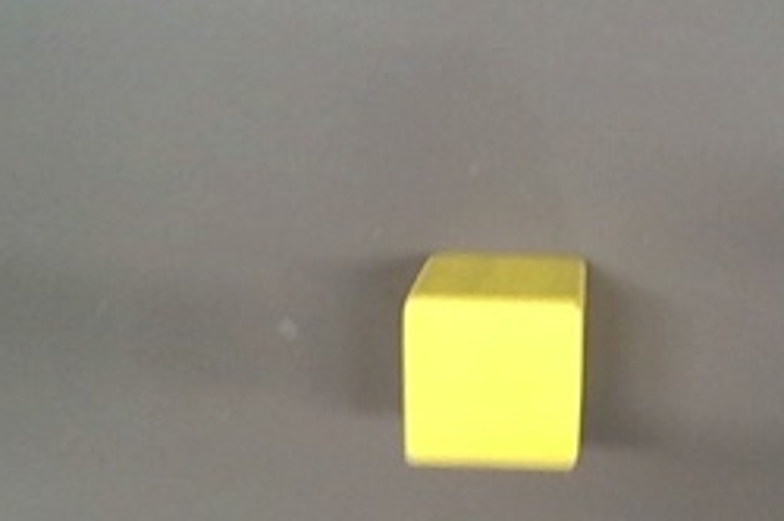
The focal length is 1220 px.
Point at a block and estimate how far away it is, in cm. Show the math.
Location: (490, 359)
Edges: (490, 466), (497, 256)
Size in the image = sqrt((497 - 490)^2 + (466 - 256)^2) = 210 px
True size ≈ 6.4 cm
Depth = focal length * true size / size in the image = 1220 * 6.4 / 210 = 37.2 cm
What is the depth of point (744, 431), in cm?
39.1
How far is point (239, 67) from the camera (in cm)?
37.0
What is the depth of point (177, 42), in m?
0.369
